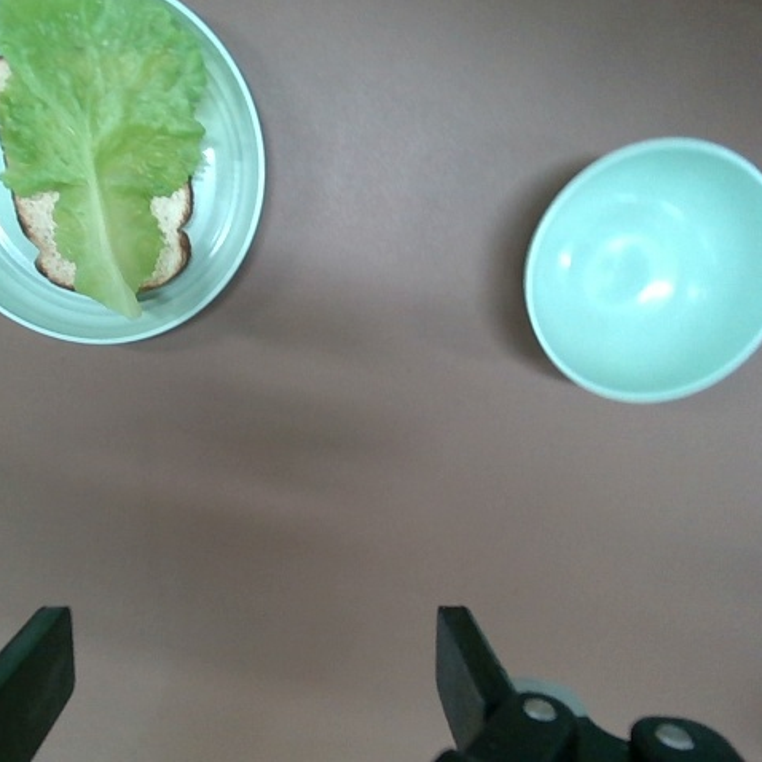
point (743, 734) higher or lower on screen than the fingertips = lower
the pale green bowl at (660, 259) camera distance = 356 millimeters
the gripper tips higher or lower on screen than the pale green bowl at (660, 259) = lower
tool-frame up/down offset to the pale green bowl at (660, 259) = up: 119 millimeters
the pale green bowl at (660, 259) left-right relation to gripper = right
